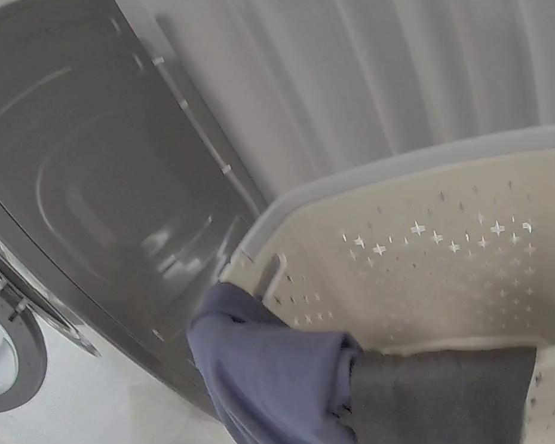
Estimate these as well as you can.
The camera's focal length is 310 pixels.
Straight-line distance, point <490, 196> to point <406, 43>? Answer in a sentence. Answer: The 3D distance between point <490, 196> and point <406, 43> comes to 33.1 cm.
In this picture, how far from the camera is point <490, 196>? Answer in a sentence. Answer: Along the camera's viewing axis, point <490, 196> is 30.9 cm out.
Quick one: depth of point <540, 358>? Answer in a sentence. Answer: Seen from the camera, point <540, 358> lies at a depth of 11.9 cm.
Please compute the straight-line distance between point <287, 376> and point <278, 376>. Answer in a sentence. Answer: Point <278, 376> lies at a distance from point <287, 376> of about 0.6 cm.
Between point <540, 358> and point <352, 61>, what's the distance? Answer in a sentence. Answer: The real-world distance between point <540, 358> and point <352, 61> is approximately 64.7 cm.
Does point <352, 61> fall at a range of less than 40 cm from the camera? (Y/N) Answer: N
